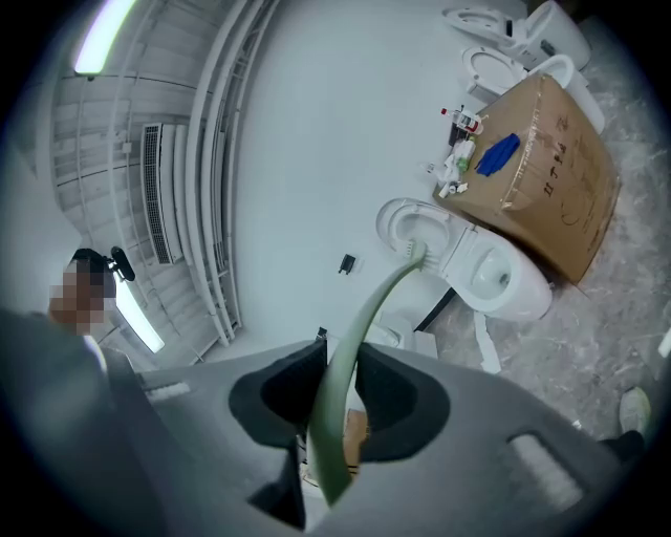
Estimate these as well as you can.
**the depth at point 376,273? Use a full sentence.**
The depth of point 376,273 is 147 cm.

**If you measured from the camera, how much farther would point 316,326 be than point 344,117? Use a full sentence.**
The difference in camera distance, point 316,326 minus point 344,117, is 108 cm.

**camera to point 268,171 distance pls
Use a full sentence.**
The photo places point 268,171 at a depth of 132 cm.

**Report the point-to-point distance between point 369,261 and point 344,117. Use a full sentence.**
Measured point to point, point 369,261 and point 344,117 are 123 cm apart.

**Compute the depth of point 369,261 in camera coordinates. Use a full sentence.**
Point 369,261 has a depth from the camera of 144 cm.

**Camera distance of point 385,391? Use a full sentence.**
From the viewpoint of this photo, point 385,391 is 7 cm away.

